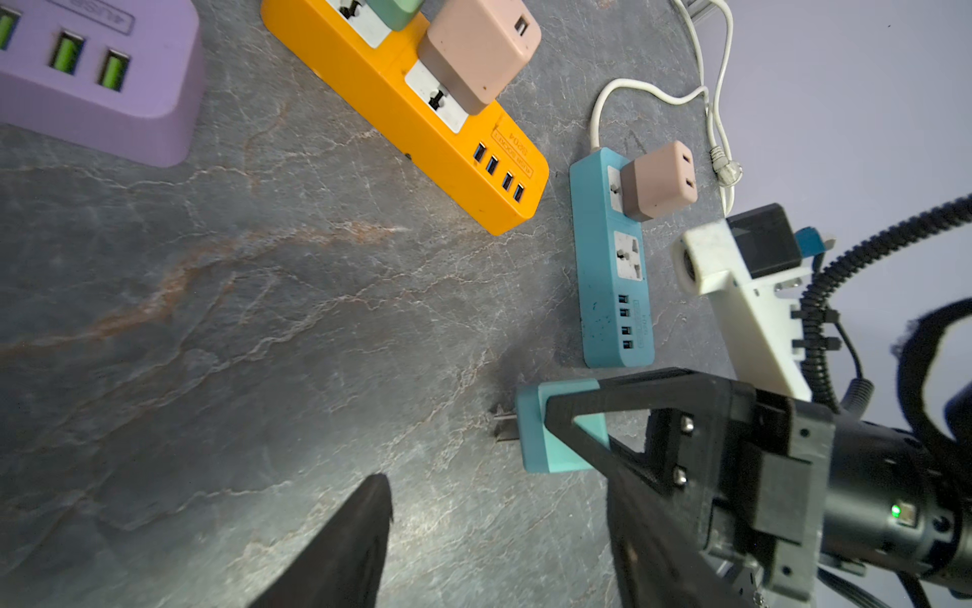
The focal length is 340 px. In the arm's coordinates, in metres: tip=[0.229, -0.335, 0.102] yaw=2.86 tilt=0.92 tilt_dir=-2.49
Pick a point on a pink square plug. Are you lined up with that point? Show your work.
Pink square plug: pixel (659, 181)
Spot straight below the gripper: (373, 451)
Gap right in the image ~ 0.170 m
Gap up in the image ~ 0.160 m
Image right, in the arm's axes = (cos(yaw), sin(yaw)) = (cos(2.86), sin(2.86)) = (-0.961, 0.278)
Image up, in the arm's axes = (-sin(yaw), cos(yaw)) = (-0.278, -0.961)
Move = gap right * image right + gap up * image up = 0.170 * (-0.961, 0.278) + 0.160 * (-0.278, -0.961) = (-0.208, -0.106) m
Goal = tip + move = (0.229, -0.335) + (-0.208, -0.106) = (0.021, -0.441) m
Distance to move = sqrt((-0.208)**2 + (-0.106)**2) = 0.233 m
Lined up (within 0.02 m)? 0.233 >= 0.02, so no
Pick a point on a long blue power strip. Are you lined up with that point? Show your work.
Long blue power strip: pixel (591, 294)
Spot straight below the gripper: (373, 451)
Gap right in the image ~ 0.153 m
Gap up in the image ~ 0.089 m
Image right, in the arm's axes = (cos(yaw), sin(yaw)) = (cos(2.86), sin(2.86)) = (-0.961, 0.278)
Image up, in the arm's axes = (-sin(yaw), cos(yaw)) = (-0.278, -0.961)
Move = gap right * image right + gap up * image up = 0.153 * (-0.961, 0.278) + 0.089 * (-0.278, -0.961) = (-0.172, -0.043) m
Goal = tip + move = (0.229, -0.335) + (-0.172, -0.043) = (0.057, -0.378) m
Distance to move = sqrt((-0.172)**2 + (-0.043)**2) = 0.177 m
Lined up (within 0.02 m)? 0.177 >= 0.02, so no
